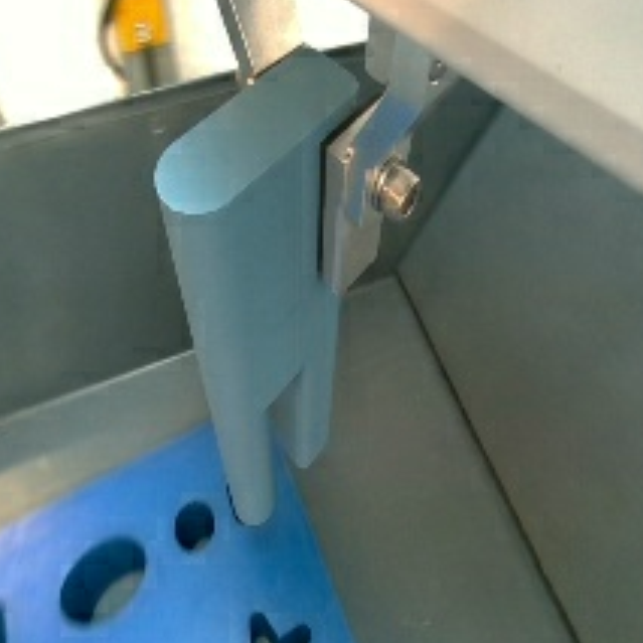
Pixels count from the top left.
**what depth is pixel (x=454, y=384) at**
approx. 0.363 m

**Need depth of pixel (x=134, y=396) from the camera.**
approx. 0.346 m

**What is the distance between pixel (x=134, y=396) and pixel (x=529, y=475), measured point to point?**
approx. 0.282 m

